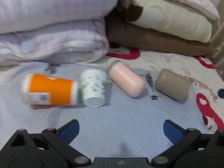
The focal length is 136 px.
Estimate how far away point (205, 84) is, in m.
0.581
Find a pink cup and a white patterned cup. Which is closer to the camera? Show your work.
Pink cup: pixel (128, 81), depth ≈ 37.5 cm
White patterned cup: pixel (94, 89), depth ≈ 31.8 cm
Comparison: 31.8 < 37.5
Closer to the camera: white patterned cup
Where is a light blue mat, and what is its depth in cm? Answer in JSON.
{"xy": [118, 122], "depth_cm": 33.8}
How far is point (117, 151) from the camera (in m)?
0.288
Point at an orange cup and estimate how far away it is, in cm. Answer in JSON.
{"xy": [50, 91], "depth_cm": 27.5}
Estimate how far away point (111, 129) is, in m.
0.322
